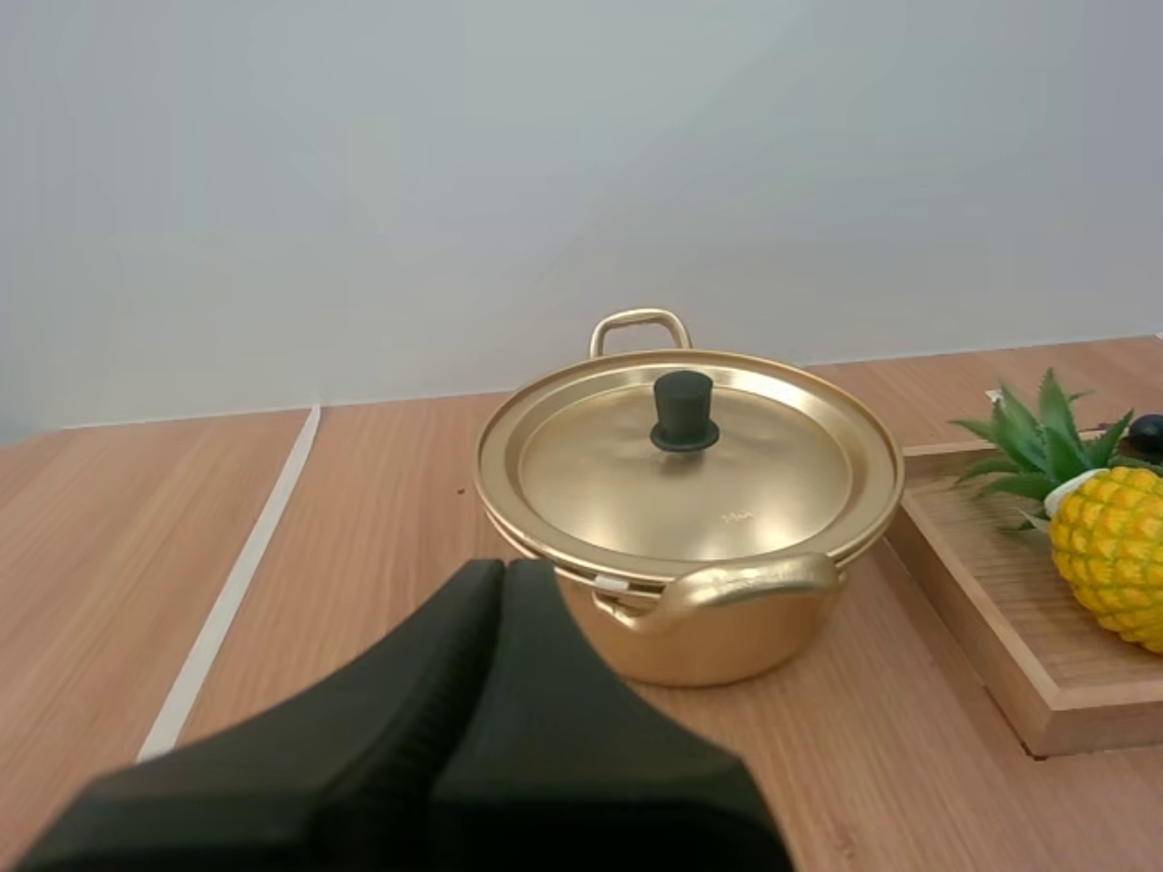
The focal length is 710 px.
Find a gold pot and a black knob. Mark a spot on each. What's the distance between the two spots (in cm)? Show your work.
Gold pot: at (711, 600), depth ≈ 19.9 cm
Black knob: at (684, 413), depth ≈ 27.6 cm
Difference in the image plane ≈ 5.5 cm
Depth difference = 27.6 - 19.9 = 7.7 cm
Straight-line distance = √(difference in the image plane² + depth difference²) = √(5.5² + 7.7²) = 9.5 cm
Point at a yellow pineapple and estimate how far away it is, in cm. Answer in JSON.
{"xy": [1113, 544], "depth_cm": 25.6}
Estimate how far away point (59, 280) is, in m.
0.43
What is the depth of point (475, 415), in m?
0.48
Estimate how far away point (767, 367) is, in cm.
34.6
